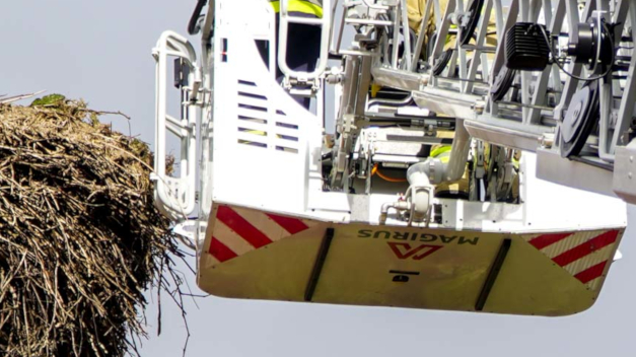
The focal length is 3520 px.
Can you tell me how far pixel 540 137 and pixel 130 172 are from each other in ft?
26.8

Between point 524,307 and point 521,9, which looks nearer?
point 521,9

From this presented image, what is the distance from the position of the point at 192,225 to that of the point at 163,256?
3.88m

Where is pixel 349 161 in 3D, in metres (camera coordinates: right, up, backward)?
(0.17, 0.09, -18.77)

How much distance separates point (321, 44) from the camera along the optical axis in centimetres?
1900

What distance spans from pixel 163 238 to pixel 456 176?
5.27m

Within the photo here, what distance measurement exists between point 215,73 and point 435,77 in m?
1.31

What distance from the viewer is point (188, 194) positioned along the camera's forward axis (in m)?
19.9

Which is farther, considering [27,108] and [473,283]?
[27,108]

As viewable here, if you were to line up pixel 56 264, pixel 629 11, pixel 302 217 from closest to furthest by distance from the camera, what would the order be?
pixel 629 11 < pixel 302 217 < pixel 56 264

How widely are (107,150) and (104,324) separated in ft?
3.83

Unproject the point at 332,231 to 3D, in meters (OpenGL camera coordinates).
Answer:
(0.07, -0.28, -18.43)

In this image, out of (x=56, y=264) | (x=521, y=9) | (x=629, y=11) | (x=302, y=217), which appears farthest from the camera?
(x=56, y=264)

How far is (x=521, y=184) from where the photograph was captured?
730 inches

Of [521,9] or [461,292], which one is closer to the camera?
[521,9]

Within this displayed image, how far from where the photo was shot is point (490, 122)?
15977 mm

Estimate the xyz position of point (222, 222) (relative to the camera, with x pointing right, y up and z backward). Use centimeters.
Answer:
(-49, -23, -1814)

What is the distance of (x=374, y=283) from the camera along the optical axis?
19.3 metres

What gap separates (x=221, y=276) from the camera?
62.6 feet

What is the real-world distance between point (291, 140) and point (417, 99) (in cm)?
69

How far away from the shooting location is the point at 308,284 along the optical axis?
19.4 m

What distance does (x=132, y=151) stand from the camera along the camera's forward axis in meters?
23.2

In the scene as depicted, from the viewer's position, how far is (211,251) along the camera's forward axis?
18.5m
